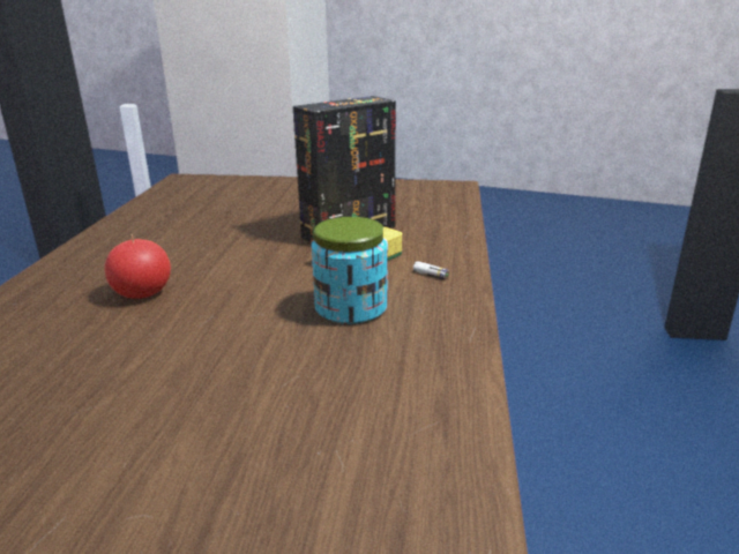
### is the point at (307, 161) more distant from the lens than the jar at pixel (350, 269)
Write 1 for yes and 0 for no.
1

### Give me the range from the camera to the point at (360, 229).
0.717 m

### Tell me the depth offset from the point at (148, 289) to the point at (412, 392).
-0.171 m

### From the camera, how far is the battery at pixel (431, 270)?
0.842 m

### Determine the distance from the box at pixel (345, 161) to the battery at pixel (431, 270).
0.219 m

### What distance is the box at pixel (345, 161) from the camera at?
0.920 m

